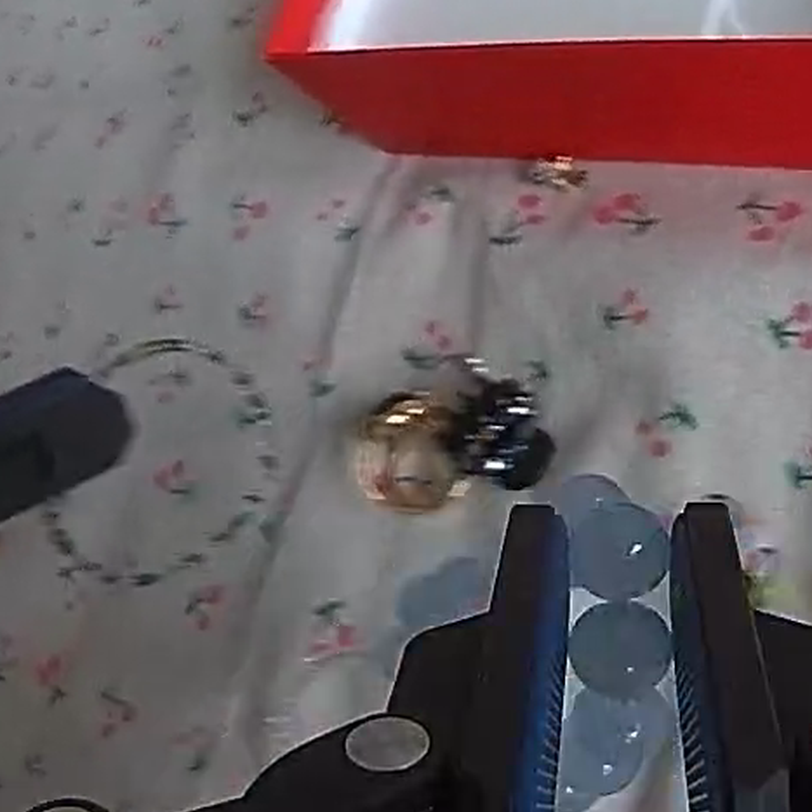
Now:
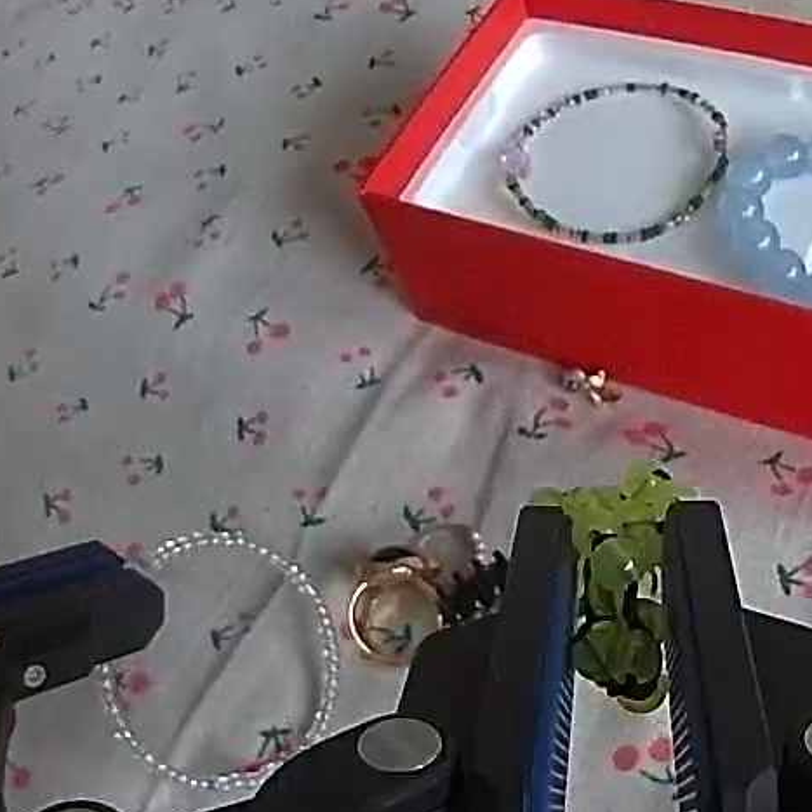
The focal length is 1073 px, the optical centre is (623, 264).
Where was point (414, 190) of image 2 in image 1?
[323, 36]
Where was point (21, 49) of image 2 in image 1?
[3, 21]
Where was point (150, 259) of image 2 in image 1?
[139, 180]
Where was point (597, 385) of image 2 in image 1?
[562, 170]
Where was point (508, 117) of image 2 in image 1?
out of view
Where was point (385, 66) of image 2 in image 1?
out of view
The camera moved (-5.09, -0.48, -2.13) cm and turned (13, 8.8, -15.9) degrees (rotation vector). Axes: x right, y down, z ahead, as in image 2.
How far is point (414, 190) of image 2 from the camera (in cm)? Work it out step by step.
In image 1: (323, 36)
Lens distortion: too large to triangulate
Depth by eye ≈ 28.7 cm
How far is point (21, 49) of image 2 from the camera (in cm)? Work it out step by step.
In image 1: (3, 21)
Lens distortion: too large to triangulate
Depth by eye ≈ 44.6 cm
